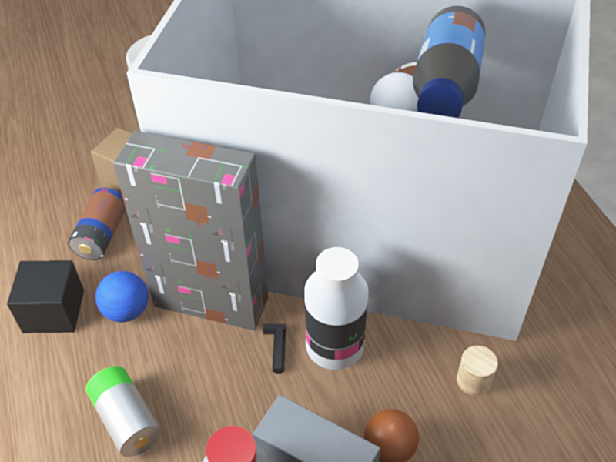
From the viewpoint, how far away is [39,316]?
0.618m

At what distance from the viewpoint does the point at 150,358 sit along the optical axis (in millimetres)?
620

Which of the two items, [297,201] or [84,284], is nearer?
[297,201]

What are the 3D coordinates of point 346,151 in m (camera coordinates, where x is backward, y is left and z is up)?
(-0.514, -0.026, 0.054)

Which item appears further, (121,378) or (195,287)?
(195,287)

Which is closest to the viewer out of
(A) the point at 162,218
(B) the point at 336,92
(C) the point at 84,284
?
(A) the point at 162,218

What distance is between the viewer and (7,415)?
23.16 inches

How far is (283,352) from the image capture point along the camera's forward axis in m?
0.615

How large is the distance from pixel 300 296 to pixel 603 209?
113.4 centimetres

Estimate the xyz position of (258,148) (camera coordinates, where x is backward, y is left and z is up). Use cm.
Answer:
(-53.3, 3.5, 5.8)

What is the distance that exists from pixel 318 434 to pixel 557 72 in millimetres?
362

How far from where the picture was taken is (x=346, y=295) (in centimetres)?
54.9

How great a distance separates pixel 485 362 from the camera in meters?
0.579

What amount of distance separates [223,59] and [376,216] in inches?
9.20

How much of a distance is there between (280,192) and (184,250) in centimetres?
8.7

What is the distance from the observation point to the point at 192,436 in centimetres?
57.5

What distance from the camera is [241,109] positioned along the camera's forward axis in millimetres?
510
